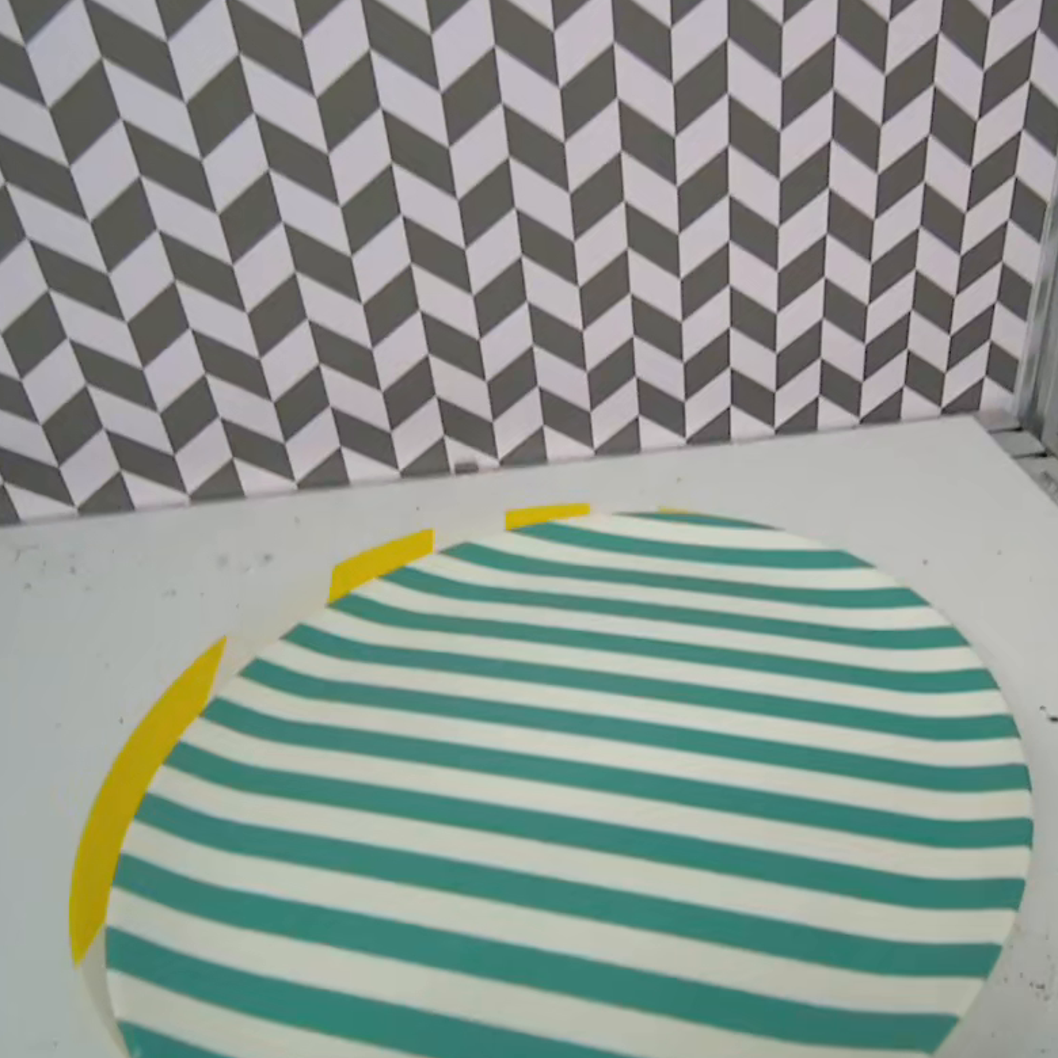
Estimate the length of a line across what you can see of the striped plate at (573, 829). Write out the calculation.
Real span ≈ 26.4 cm
Edge pixels: (104, 1012), (1016, 730)
Apparent span = √((1016 − 104)² + (1012 − 730)²) = 955 px
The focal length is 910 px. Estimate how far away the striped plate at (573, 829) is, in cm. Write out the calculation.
Distance = focal length × real span / apparent span = 910 × 26.4 / 955 = 25.2 cm
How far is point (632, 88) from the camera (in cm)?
39.2
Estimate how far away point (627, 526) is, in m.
0.397
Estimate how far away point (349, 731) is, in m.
0.298
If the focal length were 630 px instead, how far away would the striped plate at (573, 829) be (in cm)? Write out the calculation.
Distance = focal length × real span / apparent span = 630 × 26.4 / 955 = 17.4 cm
